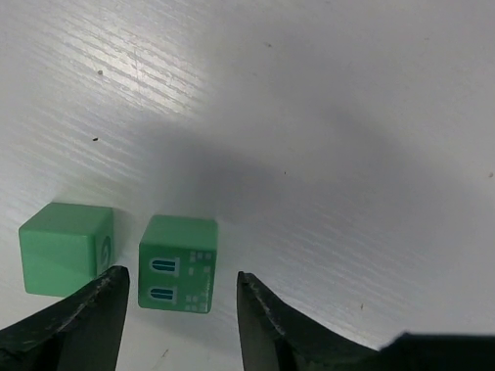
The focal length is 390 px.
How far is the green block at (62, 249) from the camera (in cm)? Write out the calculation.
Physical size ≈ 3.7 cm
Opposite edges: (21, 250), (113, 248)
Size in the image = sqrt((113 - 21)^2 + (250 - 248)^2) = 92 px
Depth = focal length * physical size / size in the image = 390 * 3.7 / 92 = 15.7 cm
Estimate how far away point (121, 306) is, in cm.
14.2
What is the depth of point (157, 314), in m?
0.191
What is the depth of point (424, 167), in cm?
15.5
